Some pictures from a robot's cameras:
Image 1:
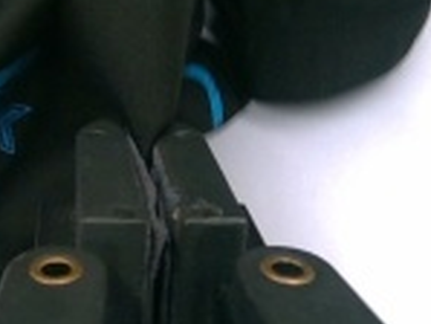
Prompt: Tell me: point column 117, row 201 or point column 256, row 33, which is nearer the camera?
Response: point column 117, row 201

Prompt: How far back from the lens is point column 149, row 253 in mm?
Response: 82 millimetres

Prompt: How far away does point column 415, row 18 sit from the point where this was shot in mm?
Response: 228 millimetres

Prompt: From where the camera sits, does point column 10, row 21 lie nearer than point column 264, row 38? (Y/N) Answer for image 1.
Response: Y

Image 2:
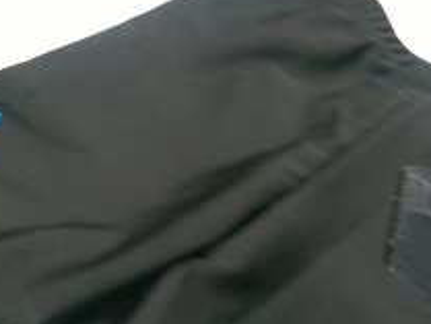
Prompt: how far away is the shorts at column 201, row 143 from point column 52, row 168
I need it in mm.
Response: 81 millimetres

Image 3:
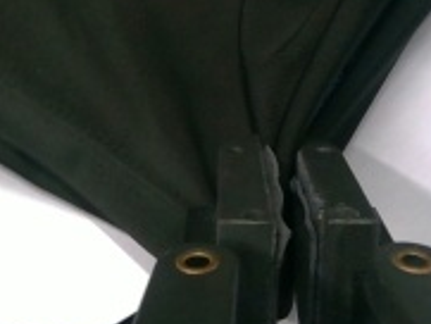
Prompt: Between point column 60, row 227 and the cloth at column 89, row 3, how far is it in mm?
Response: 60 millimetres

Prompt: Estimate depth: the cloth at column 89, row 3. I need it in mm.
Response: 139 millimetres

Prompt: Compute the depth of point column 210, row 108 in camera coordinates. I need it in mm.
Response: 117 millimetres

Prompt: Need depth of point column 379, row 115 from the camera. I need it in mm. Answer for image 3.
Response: 104 millimetres

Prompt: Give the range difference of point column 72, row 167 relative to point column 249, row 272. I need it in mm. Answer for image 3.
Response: 46 millimetres

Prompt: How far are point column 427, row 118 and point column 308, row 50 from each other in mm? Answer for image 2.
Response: 78 millimetres

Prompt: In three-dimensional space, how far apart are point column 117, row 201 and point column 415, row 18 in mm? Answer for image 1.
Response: 174 millimetres

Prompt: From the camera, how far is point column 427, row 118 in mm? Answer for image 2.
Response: 276 millimetres

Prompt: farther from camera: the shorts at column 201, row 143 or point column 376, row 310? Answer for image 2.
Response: the shorts at column 201, row 143

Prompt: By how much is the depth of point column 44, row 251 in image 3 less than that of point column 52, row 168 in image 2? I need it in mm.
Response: 88 millimetres

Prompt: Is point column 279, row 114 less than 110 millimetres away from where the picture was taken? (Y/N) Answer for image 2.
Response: N

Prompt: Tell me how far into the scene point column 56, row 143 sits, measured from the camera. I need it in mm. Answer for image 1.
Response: 148 millimetres

